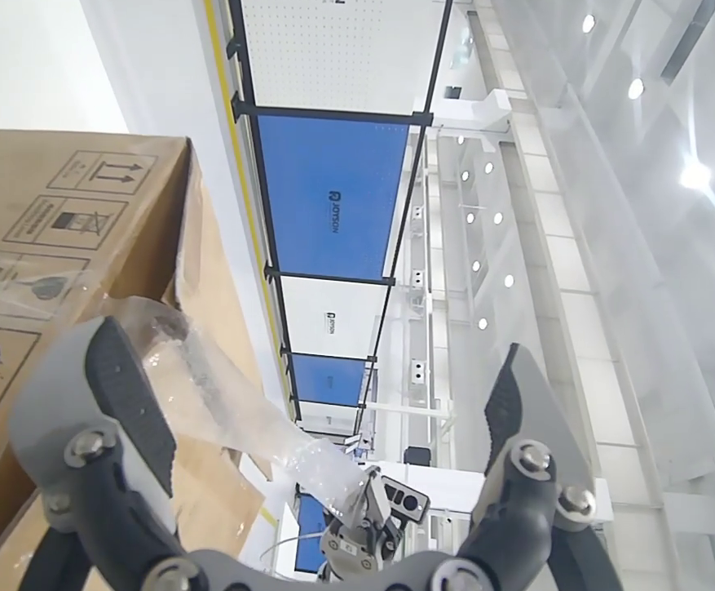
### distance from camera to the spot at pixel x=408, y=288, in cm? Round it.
822

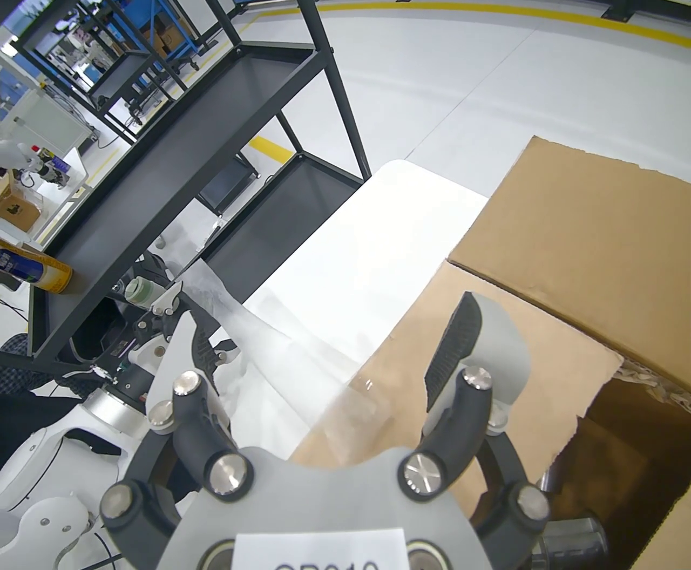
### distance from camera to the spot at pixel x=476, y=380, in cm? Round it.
7

